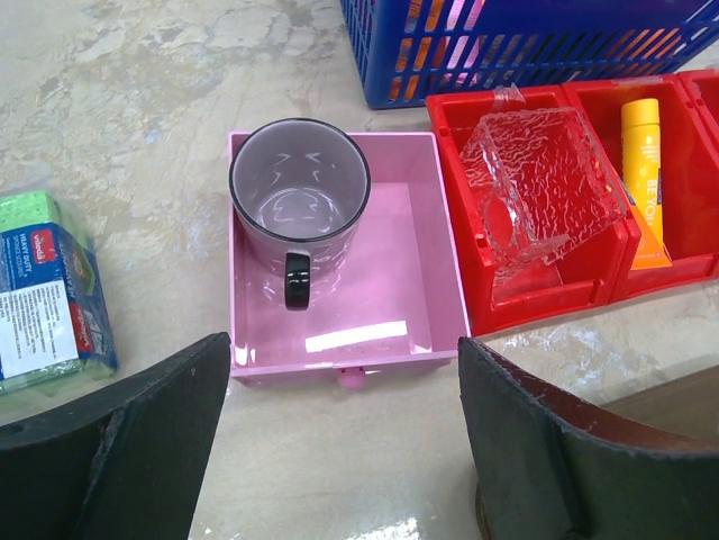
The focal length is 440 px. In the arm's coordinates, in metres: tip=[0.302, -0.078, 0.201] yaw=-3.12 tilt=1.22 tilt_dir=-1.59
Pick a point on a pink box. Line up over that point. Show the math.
Pink box: at (337, 338)
Spot straight below the gripper: (320, 399)
Error right in the image ≈ 0.012 m
Error up in the image ≈ 0.046 m
Image right, in the arm's axes = (cos(yaw), sin(yaw)) = (cos(-3.12), sin(-3.12)) = (-1.000, -0.022)
Image up, in the arm's axes = (-sin(yaw), cos(yaw)) = (0.022, -1.000)
Move = error right × image right + error up × image up = 0.012 × (-1.000, -0.022) + 0.046 × (0.022, -1.000) = (-0.011, -0.046) m
Target = tip + move = (0.302, -0.078) + (-0.011, -0.046) = (0.291, -0.124) m
Distance to move = √((-0.011)² + (-0.046)²) = 0.047 m
Lined up to begin with (within 0.02 m)? 0.047 ≥ 0.02, so no
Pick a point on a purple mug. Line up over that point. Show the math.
Purple mug: at (299, 197)
Spot straight below the gripper: (320, 399)
Error right in the image ≈ -0.024 m
Error up in the image ≈ 0.153 m
Image right, in the arm's axes = (cos(yaw), sin(yaw)) = (cos(-3.12), sin(-3.12)) = (-1.000, -0.022)
Image up, in the arm's axes = (-sin(yaw), cos(yaw)) = (0.022, -1.000)
Move = error right × image right + error up × image up = -0.024 × (-1.000, -0.022) + 0.153 × (0.022, -1.000) = (0.027, -0.152) m
Target = tip + move = (0.302, -0.078) + (0.027, -0.152) = (0.329, -0.230) m
Distance to move = √(0.027² + (-0.152)²) = 0.154 m
Lined up to begin with (within 0.02 m)? 0.154 ≥ 0.02, so no
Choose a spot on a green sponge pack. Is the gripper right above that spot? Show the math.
Green sponge pack: at (45, 293)
Spot straight below the gripper: (320, 399)
Error right in the image ≈ -0.166 m
Error up in the image ≈ 0.051 m
Image right, in the arm's axes = (cos(yaw), sin(yaw)) = (cos(-3.12), sin(-3.12)) = (-1.000, -0.022)
Image up, in the arm's axes = (-sin(yaw), cos(yaw)) = (0.022, -1.000)
Move = error right × image right + error up × image up = -0.166 × (-1.000, -0.022) + 0.051 × (0.022, -1.000) = (0.167, -0.047) m
Target = tip + move = (0.302, -0.078) + (0.167, -0.047) = (0.469, -0.125) m
Distance to move = √(0.167² + (-0.047)²) = 0.173 m
Lined up (within 0.02 m)? 0.173 ≥ 0.02, so no
